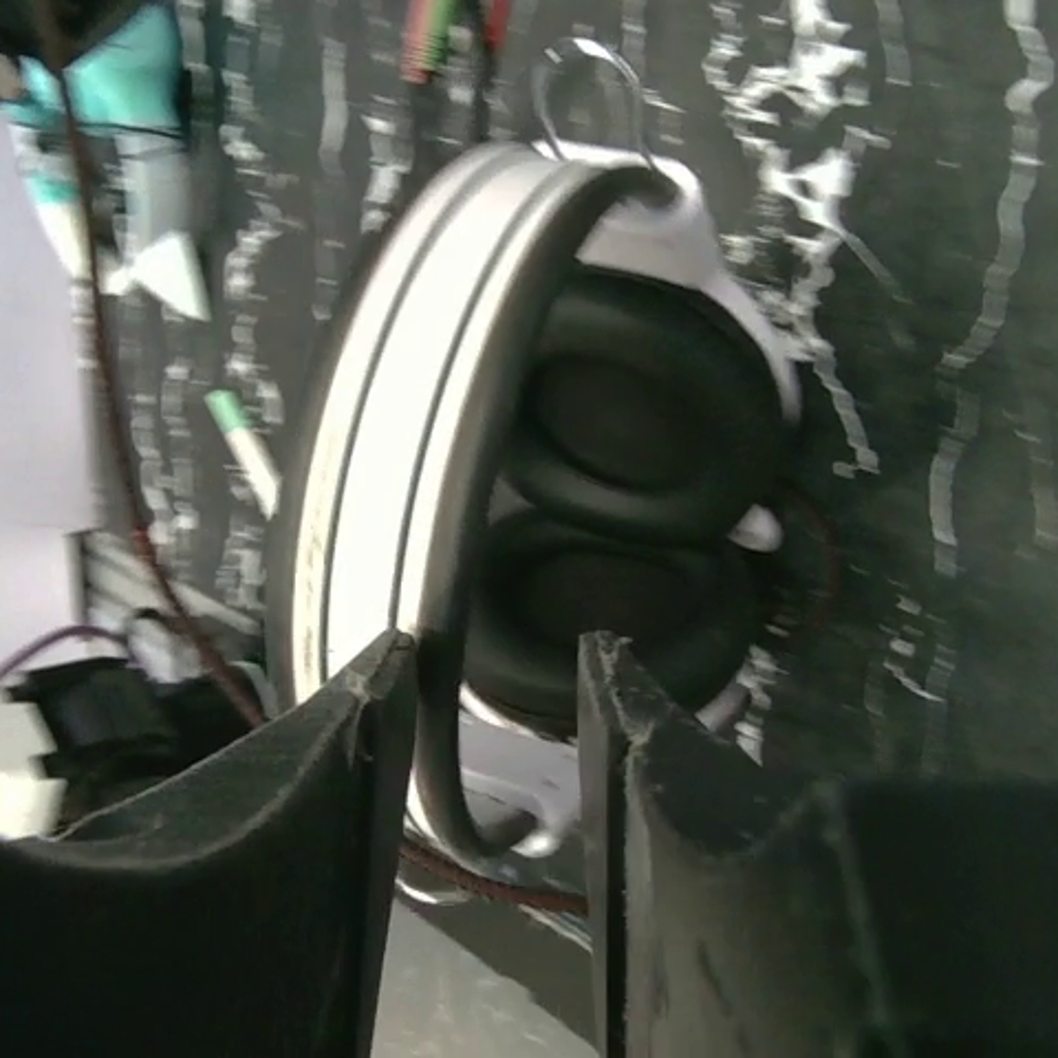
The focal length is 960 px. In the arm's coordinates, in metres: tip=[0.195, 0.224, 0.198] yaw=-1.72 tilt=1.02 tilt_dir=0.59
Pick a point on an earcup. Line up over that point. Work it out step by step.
Earcup: pixel (649, 441)
Spot straight below the gripper: (984, 515)
Error right in the picture: about -0.056 m
Error up in the picture: about 0.022 m
Picture right, in the arm's axes = (cos(yaw), sin(yaw)) = (cos(-1.72), sin(-1.72)) = (-0.149, -0.989)
Picture up, in the arm's axes = (-sin(yaw), cos(yaw)) = (0.989, -0.149)
Move = error right * picture right + error up * picture up = -0.056 * (-0.149, -0.989) + 0.022 * (0.989, -0.149) = (0.030, 0.052) m
Goal = tip + move = (0.195, 0.224) + (0.030, 0.052) = (0.225, 0.276) m
Distance to move = sqrt(0.030^2 + 0.052^2) = 0.060 m
Lined up to begin with (within 0.02 m)? 0.060 >= 0.02, so no
